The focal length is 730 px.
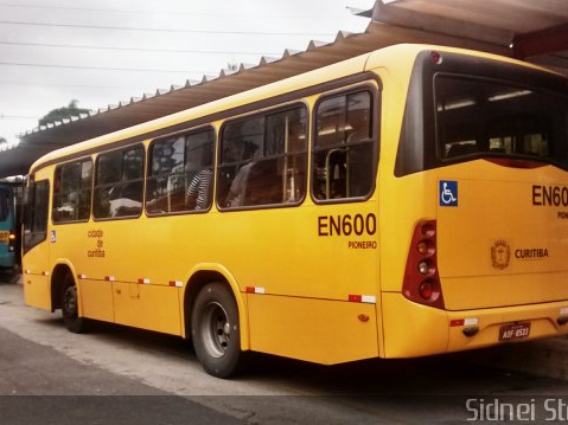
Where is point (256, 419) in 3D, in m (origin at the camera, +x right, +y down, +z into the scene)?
(-0.23, 1.74, 6.12)

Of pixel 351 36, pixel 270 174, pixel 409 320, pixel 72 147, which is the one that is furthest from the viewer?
pixel 72 147

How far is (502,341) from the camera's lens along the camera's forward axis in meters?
6.18

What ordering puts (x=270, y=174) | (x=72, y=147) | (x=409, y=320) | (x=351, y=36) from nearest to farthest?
(x=409, y=320) < (x=270, y=174) < (x=351, y=36) < (x=72, y=147)

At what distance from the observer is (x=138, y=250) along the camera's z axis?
9.22 m

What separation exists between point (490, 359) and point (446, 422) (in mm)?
2286

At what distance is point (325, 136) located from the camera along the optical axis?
21.5 feet

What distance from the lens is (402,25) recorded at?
867 centimetres

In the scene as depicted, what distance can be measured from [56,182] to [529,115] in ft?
25.3

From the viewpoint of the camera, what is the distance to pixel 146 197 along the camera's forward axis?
9139 millimetres

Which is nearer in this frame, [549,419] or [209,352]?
[549,419]

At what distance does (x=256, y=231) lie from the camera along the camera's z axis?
720cm

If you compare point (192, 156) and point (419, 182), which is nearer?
point (419, 182)

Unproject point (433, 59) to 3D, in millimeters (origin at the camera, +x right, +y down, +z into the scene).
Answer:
(1223, -1254, 6052)

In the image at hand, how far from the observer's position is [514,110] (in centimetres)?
660

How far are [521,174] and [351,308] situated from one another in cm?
191

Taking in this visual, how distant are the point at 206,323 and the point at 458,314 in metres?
3.09

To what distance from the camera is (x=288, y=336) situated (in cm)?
678

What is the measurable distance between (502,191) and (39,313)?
1001 centimetres

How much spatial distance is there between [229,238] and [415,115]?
2555 mm

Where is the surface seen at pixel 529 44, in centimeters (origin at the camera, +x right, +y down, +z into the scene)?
(307, -211, 928)

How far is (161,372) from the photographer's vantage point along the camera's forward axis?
26.7ft

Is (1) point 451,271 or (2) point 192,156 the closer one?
(1) point 451,271
